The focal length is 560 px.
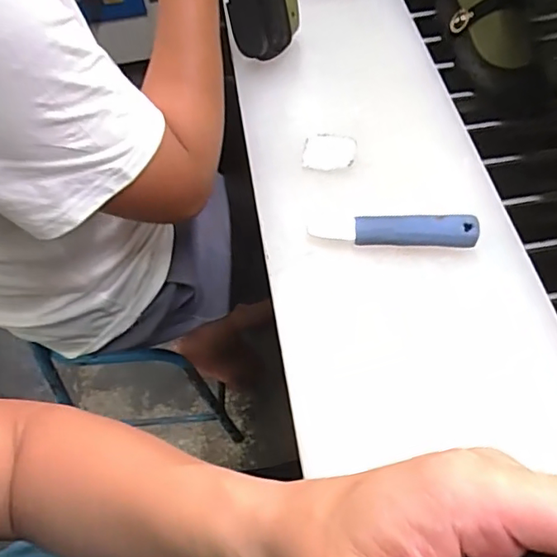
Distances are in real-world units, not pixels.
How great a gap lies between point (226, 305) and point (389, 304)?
0.29m

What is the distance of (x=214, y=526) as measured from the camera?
9.70 inches

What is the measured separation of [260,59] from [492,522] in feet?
2.08

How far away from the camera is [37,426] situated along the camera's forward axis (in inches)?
14.16

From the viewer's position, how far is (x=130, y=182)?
466mm

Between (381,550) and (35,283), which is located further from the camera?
(35,283)

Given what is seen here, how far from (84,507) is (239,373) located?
81.3 cm

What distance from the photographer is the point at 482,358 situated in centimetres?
56.3

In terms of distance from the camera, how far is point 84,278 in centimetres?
62.3

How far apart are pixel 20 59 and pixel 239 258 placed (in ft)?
1.56

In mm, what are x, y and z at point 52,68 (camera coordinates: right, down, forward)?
(-152, -141, 377)

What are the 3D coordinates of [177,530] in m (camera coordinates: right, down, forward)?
(-0.048, 0.119, 0.266)

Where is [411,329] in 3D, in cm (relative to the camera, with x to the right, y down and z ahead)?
(13.5, 5.2, 57.1)

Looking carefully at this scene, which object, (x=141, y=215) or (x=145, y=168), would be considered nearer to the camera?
(x=145, y=168)

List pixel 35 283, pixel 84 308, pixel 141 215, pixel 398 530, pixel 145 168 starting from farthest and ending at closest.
pixel 84 308 > pixel 35 283 > pixel 141 215 > pixel 145 168 > pixel 398 530

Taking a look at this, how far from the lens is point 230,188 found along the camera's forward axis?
2.775ft

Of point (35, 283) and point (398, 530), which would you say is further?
point (35, 283)

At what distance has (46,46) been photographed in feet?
1.21

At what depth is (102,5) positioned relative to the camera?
5.522 ft

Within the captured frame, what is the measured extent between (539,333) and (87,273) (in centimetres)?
47.4

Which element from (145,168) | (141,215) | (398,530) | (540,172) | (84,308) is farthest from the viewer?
(540,172)

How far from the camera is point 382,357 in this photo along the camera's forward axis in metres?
0.59

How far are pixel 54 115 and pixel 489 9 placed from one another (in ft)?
1.90
